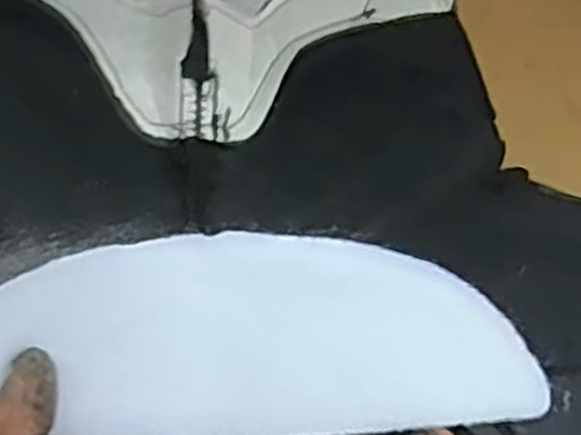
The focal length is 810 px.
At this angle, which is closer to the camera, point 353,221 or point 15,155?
point 15,155

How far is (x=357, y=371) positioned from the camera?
31.0 cm

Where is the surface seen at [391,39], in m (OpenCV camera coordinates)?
(0.043, -0.077, 0.353)

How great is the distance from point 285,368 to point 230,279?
0.04 meters

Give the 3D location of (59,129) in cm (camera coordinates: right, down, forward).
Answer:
(-8.6, -3.3, 29.3)

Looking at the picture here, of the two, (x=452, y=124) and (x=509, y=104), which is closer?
(x=452, y=124)

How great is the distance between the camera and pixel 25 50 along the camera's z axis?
11.41 inches

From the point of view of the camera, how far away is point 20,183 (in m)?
0.28

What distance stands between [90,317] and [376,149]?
0.434 feet

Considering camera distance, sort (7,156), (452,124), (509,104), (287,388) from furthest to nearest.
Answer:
(509,104) → (452,124) → (287,388) → (7,156)

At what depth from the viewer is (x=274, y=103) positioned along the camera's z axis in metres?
0.33

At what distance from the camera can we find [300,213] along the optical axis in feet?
1.05

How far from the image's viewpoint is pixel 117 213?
11.62 inches

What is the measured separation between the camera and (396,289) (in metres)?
0.31

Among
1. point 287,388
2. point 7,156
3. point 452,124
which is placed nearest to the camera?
point 7,156

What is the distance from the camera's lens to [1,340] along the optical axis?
270mm

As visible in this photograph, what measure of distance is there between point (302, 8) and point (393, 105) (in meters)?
0.06

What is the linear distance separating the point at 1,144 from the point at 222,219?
8.8 cm

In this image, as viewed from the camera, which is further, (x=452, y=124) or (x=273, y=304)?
(x=452, y=124)

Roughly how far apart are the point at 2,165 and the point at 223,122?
0.09 metres

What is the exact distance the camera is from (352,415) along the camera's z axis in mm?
309

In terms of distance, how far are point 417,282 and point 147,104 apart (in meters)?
0.12

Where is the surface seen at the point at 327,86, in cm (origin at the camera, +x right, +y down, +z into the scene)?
(1.5, -5.5, 34.2)
